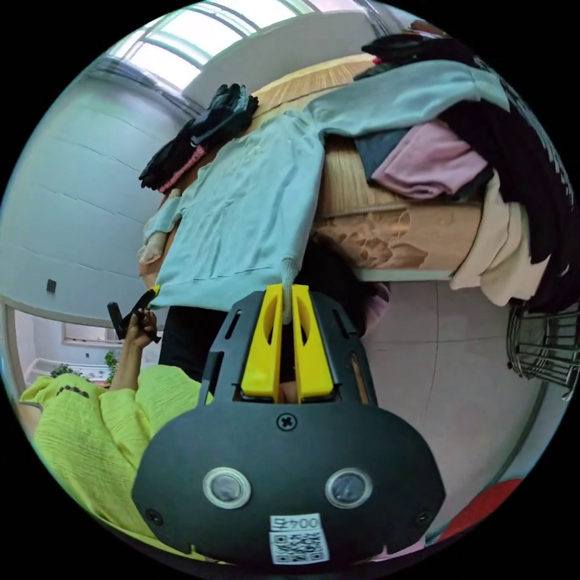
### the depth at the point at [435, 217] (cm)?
About 17.1 cm

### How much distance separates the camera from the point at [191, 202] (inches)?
About 20.4 in

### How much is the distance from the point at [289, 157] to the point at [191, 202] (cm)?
About 44.0 cm

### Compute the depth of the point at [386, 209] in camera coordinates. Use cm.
About 20.0 cm

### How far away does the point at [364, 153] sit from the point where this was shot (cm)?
About 21.6 cm

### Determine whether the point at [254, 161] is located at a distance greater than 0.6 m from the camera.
No

